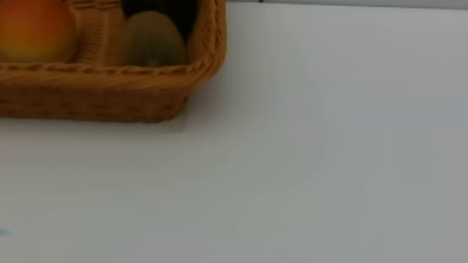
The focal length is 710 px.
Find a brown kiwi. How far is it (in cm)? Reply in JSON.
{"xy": [151, 42], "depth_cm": 47.8}
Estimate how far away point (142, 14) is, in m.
0.493
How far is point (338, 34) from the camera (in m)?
0.588
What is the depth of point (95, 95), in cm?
46.8
